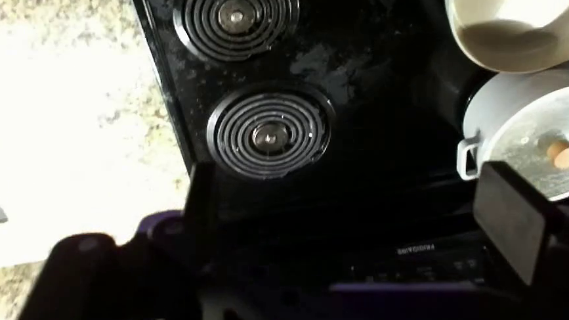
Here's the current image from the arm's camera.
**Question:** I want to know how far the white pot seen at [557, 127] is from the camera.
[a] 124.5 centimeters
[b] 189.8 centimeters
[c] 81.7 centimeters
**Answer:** [c]

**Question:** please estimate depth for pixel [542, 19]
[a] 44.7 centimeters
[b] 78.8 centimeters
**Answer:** [b]

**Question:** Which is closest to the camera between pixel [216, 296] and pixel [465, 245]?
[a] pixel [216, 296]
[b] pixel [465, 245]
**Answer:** [a]

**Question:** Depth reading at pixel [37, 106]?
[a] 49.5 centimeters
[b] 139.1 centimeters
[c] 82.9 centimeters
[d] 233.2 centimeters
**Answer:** [c]

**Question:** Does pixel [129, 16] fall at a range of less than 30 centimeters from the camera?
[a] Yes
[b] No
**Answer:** [b]

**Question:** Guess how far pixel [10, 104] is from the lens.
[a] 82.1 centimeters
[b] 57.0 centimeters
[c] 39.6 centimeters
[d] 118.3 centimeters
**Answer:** [a]

